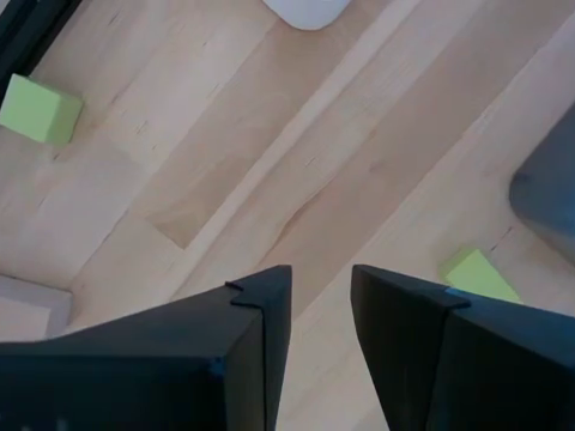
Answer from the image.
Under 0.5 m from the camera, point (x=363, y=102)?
yes
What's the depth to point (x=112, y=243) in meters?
0.268
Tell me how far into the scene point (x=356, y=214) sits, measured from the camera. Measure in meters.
0.270
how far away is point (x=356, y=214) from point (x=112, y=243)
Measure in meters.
0.171
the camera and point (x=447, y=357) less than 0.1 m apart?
yes
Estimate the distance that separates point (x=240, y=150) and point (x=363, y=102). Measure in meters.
0.088
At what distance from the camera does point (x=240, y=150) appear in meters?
0.260
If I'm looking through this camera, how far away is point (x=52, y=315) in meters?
0.249
